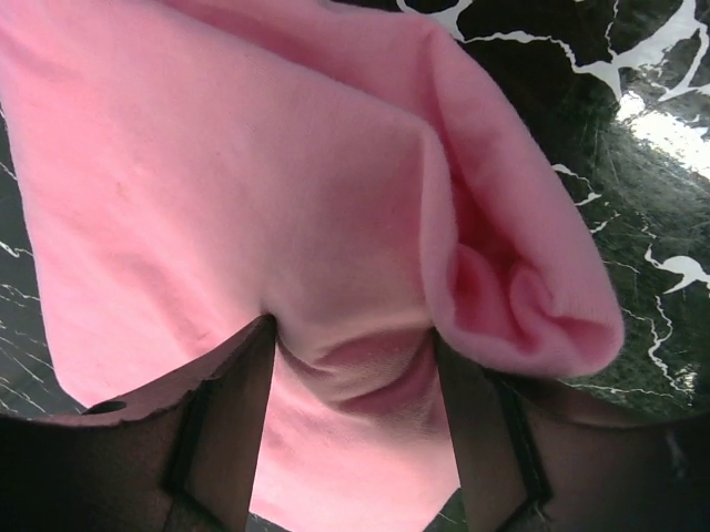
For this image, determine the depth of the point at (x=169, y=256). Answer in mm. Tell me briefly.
From where the picture was taken, the point at (x=169, y=256) is about 163 mm away.

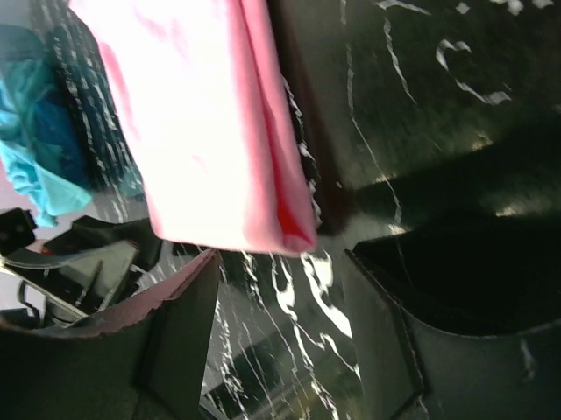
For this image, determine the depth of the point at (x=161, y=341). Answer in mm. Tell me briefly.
From where the picture was taken, the point at (x=161, y=341) is about 79 mm away.

